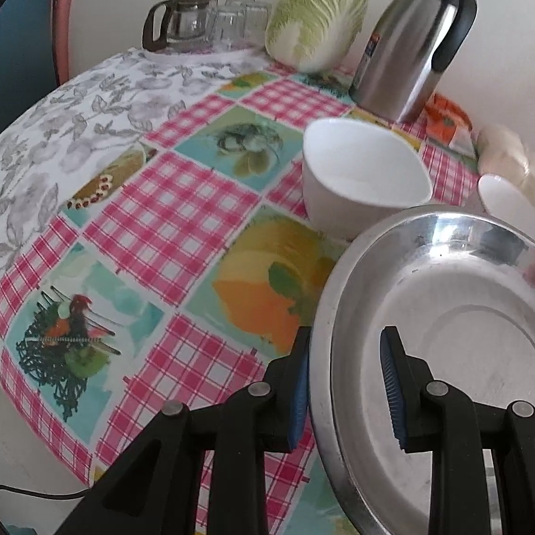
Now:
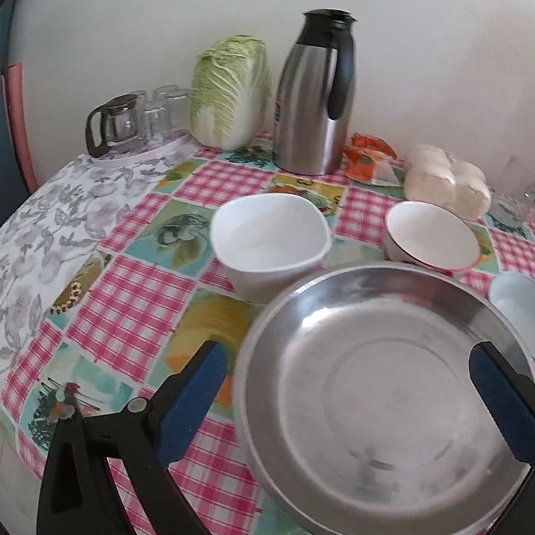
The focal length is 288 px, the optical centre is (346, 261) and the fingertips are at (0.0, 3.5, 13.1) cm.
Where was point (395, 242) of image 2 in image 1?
[484, 210]
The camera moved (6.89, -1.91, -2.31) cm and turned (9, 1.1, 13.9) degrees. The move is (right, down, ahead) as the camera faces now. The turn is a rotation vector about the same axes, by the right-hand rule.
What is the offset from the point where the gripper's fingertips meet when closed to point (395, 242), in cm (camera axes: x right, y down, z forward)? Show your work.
Match in image 1: (484, 210)
Lens distortion: too large to triangulate
Depth by eye ≈ 27.4 cm
Right of the camera = (x - centre x) × depth / focal length = (395 - 346) × 27.4 / 288 = 4.7 cm
Down from the camera = (y - centre y) × depth / focal length = (242 - 261) × 27.4 / 288 = -1.8 cm
Offset = (right, down, depth) - fingertips = (4.7, -1.8, 27.4) - (0.0, 3.5, 13.1) = (4.7, -5.3, 14.3) cm
Between the fingers? no
